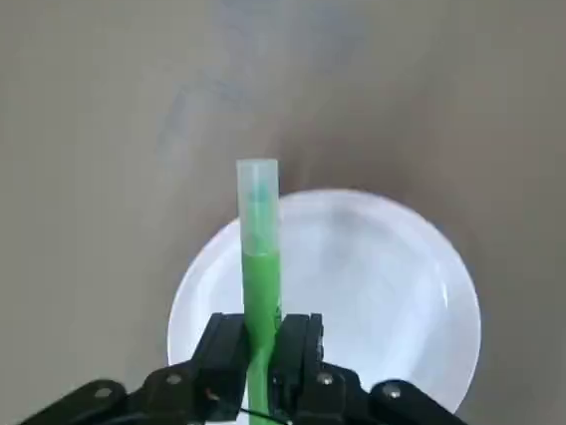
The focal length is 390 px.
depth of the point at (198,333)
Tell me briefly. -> 23.3 cm, roughly.
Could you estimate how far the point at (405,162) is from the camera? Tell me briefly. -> 22.6 cm, roughly.
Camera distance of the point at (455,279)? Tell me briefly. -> That's 22.3 cm.
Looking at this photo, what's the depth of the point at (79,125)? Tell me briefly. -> The point at (79,125) sits about 21.9 cm away.
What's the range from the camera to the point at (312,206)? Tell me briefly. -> 22.0 cm from the camera.
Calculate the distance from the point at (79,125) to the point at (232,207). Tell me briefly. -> Roughly 9.8 cm in a straight line.
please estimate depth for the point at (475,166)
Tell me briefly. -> Estimated at 22.7 cm.
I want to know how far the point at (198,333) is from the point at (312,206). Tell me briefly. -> Around 10.3 cm.
